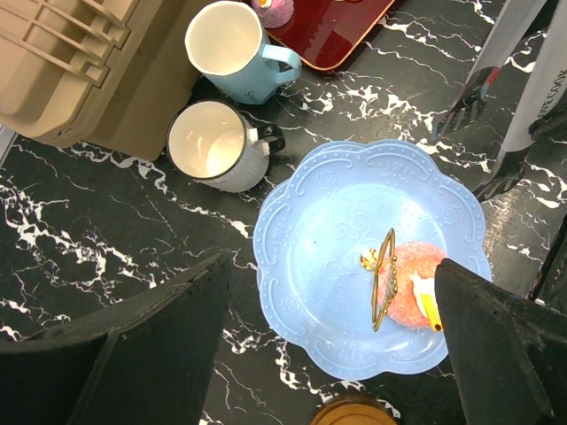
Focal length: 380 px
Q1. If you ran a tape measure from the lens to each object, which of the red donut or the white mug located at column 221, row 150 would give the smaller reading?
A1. The red donut

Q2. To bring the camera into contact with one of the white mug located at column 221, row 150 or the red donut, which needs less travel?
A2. The red donut

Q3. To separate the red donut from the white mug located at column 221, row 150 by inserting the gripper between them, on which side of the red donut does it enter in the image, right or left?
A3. Left

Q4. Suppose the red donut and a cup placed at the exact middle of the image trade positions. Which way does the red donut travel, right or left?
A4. Left

